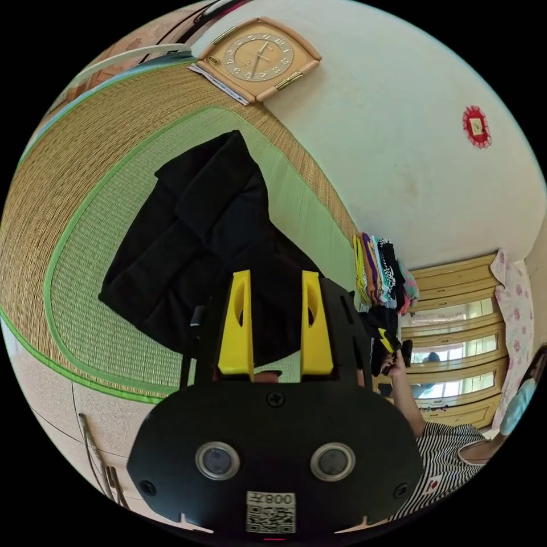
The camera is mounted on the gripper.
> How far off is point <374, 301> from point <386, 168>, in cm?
around 105.4cm
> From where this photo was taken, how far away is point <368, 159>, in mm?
around 767mm
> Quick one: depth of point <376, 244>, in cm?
around 112.4cm
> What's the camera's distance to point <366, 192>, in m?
around 1.010m
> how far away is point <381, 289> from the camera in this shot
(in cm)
around 103.1cm
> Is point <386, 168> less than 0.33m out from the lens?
no
